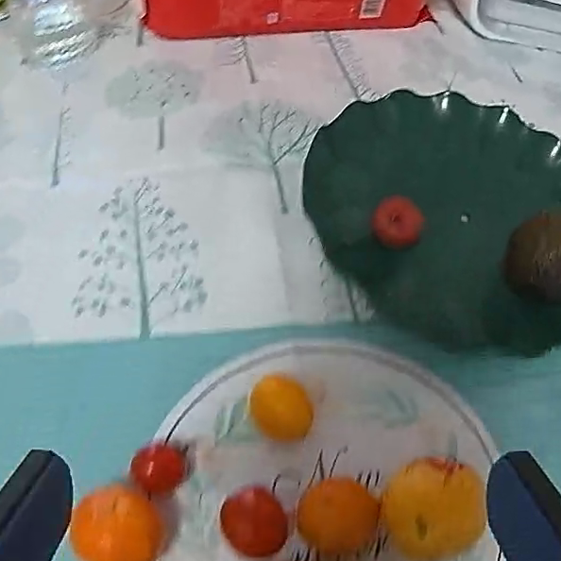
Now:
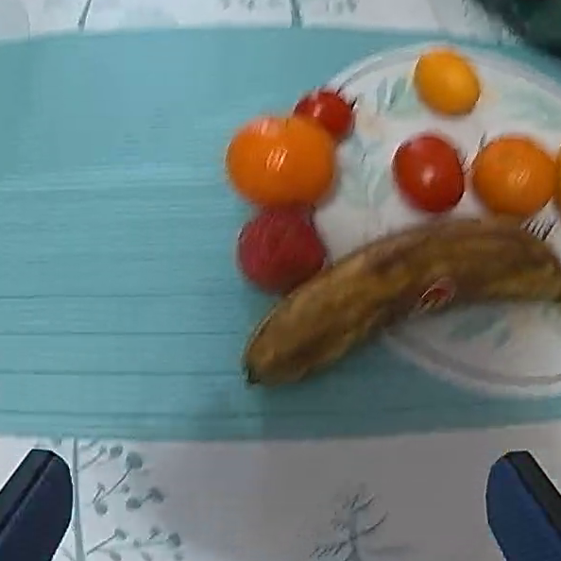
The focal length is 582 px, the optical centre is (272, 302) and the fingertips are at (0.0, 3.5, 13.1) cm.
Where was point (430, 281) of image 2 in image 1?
out of view
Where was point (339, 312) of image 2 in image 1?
out of view
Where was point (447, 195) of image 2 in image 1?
[270, 544]
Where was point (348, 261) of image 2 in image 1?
out of view
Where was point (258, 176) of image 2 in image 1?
[94, 555]
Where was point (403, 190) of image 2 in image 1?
[231, 541]
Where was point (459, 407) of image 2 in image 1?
out of view
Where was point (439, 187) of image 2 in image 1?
[262, 539]
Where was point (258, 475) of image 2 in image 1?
out of view
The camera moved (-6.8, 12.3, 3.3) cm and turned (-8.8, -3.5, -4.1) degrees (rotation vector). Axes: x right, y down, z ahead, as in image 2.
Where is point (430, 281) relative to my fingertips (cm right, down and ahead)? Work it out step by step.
Same point in image 1: out of view, so can't triangulate
Depth ≈ 21.0 cm
Right of the camera ≈ 5.9 cm
Down from the camera ≈ -0.8 cm
From the fingertips = (right, down, depth) − fingertips = (5.9, -0.8, 21.0) − (0.0, 3.5, 13.1) = (5.9, -4.3, 7.9) cm
If I closed now, would that point be between the fingertips? no
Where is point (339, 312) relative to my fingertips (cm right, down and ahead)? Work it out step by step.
Same point in image 1: out of view, so can't triangulate
Depth ≈ 20.5 cm
Right of the camera = (x − centre x) × depth ÷ focal length = (339 − 272) × 20.5 ÷ 582 = 2.4 cm
Down from the camera = (y − centre y) × depth ÷ focal length = (312 − 302) × 20.5 ÷ 582 = 0.4 cm
From the fingertips = (right, down, depth) − fingertips = (2.4, 0.4, 20.5) − (0.0, 3.5, 13.1) = (2.4, -3.1, 7.4) cm
If I closed now, would that point be between the fingertips? no
